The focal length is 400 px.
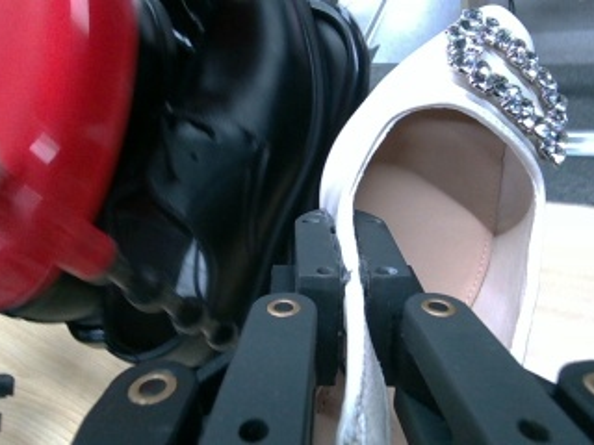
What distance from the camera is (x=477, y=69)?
120 millimetres

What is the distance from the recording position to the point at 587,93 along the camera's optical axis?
1.23m

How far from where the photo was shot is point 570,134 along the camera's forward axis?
1172 mm

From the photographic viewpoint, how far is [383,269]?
3.31 inches

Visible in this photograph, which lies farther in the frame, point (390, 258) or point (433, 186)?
point (433, 186)

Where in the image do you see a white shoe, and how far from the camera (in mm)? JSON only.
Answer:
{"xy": [431, 186], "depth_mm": 161}

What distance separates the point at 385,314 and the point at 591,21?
1.80 m

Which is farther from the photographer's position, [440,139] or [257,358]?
[440,139]

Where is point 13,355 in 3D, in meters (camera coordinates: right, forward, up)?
(-0.370, 0.531, -0.174)

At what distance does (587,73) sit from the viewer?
1270 mm

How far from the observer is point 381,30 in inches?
69.48

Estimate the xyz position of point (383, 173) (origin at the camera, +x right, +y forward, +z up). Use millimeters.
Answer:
(35, 161, 20)

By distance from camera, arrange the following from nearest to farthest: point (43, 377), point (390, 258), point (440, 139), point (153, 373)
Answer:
1. point (153, 373)
2. point (390, 258)
3. point (440, 139)
4. point (43, 377)

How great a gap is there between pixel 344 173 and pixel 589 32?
171.1 centimetres

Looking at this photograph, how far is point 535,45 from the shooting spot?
140.9 centimetres

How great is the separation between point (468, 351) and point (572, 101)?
1490 mm

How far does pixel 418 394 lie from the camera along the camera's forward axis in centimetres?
7.0
